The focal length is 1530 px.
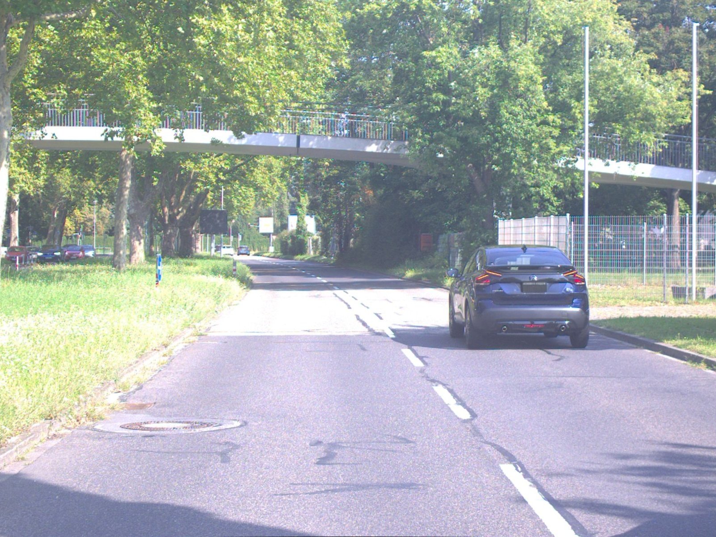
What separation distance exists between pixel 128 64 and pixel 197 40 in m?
3.68

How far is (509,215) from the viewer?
53486mm

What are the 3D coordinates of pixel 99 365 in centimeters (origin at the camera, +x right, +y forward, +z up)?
(-267, 1581, -99)

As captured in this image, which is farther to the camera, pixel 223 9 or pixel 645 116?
pixel 645 116

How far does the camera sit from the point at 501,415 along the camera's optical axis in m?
13.6

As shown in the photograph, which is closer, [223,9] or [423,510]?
[423,510]

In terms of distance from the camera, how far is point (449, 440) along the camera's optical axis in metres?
12.1

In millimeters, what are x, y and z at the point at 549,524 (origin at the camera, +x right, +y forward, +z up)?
(1017, 8174, -1353)

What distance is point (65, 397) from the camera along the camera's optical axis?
44.4 feet

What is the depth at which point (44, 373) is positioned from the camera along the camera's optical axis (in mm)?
14247

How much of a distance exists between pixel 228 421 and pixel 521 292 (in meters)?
9.02

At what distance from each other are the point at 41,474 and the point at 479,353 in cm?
1173

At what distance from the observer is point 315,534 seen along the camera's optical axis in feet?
26.3

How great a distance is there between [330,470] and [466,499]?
4.68 feet

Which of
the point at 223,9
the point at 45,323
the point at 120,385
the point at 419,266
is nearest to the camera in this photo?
the point at 120,385

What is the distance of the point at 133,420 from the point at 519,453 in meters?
3.79

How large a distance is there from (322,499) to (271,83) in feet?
114

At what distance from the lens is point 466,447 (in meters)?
11.4

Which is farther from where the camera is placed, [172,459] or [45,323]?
[45,323]

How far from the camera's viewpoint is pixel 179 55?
38.5 meters

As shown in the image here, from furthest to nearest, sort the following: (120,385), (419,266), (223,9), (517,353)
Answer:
(419,266) > (223,9) > (517,353) > (120,385)

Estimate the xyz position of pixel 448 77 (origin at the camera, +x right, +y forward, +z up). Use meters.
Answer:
(3.08, 52.33, 6.47)

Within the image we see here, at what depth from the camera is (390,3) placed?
49087mm
